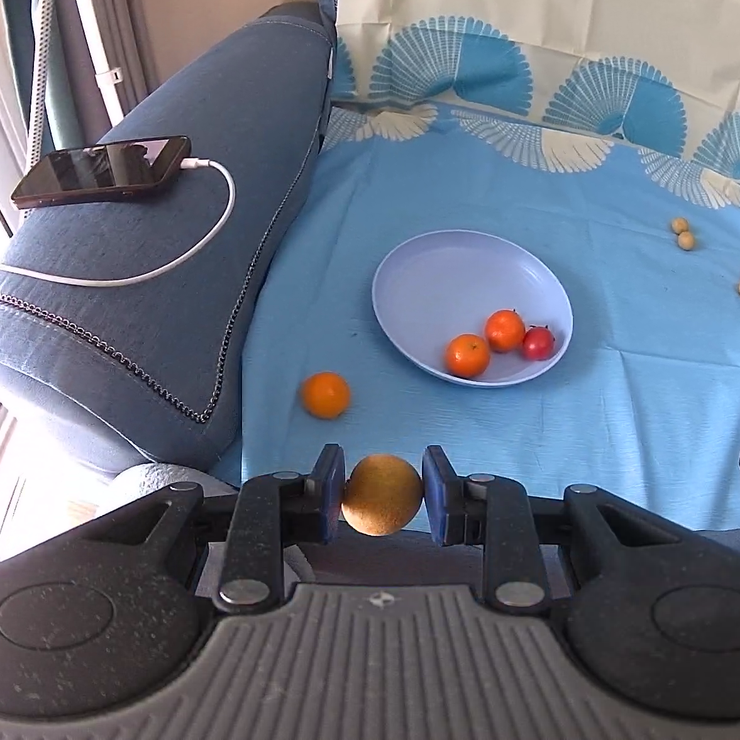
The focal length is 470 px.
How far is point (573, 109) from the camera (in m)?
0.65
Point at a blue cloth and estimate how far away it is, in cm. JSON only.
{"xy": [673, 372], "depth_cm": 42.2}
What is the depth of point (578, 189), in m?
0.60
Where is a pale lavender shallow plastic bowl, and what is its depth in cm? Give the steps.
Pixel: (435, 290)
Endpoints: (381, 263), (563, 354)
Size in pixels = √((563 − 381)² + (354 − 263)²) = 203 px
True size ≈ 19.6 cm
Distance from the camera = focal length × true size / size in pixels = 470 × 19.6 / 203 = 45.4 cm
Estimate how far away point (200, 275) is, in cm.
33.2
